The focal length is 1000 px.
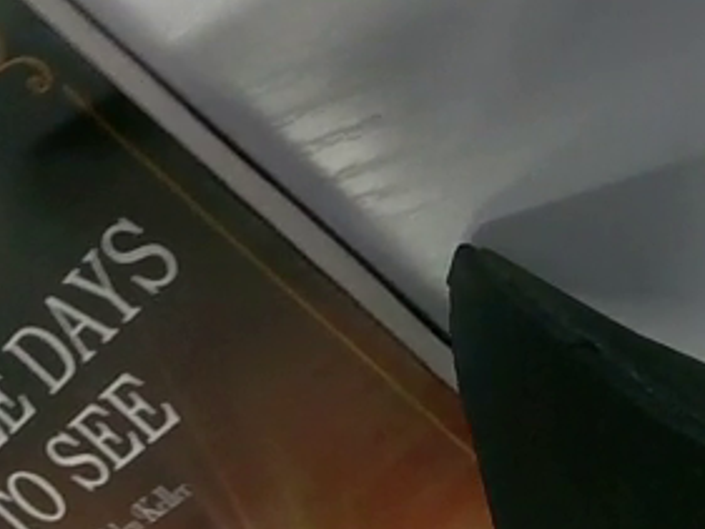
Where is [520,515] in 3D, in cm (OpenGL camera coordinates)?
(1.9, -2.9, -12.6)

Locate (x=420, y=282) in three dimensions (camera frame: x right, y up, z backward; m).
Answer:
(0.010, -0.002, -0.159)

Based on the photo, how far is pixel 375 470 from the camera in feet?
0.563

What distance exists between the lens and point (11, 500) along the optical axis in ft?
0.672

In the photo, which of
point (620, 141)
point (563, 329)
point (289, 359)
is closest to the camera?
point (563, 329)

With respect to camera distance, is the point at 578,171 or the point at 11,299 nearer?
the point at 578,171

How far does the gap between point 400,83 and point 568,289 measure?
1.56 inches

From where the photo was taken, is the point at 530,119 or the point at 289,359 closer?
the point at 530,119

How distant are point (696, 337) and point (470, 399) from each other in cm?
3.4

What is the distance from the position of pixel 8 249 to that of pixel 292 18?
2.61 inches

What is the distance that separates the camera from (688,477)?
0.085 m

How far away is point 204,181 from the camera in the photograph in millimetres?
150

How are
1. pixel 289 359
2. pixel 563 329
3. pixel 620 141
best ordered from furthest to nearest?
pixel 289 359 → pixel 620 141 → pixel 563 329

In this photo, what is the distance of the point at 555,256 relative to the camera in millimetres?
151

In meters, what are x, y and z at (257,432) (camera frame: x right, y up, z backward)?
(-0.017, -0.029, -0.174)

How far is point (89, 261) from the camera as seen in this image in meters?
0.164

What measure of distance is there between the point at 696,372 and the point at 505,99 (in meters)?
0.051

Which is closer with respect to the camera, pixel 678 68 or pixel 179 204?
pixel 678 68

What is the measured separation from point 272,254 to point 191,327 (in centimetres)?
2.2

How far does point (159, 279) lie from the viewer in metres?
0.162

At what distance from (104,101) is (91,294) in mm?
37

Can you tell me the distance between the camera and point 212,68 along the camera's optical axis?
14.8 cm

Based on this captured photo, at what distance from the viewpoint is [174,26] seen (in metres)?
0.145
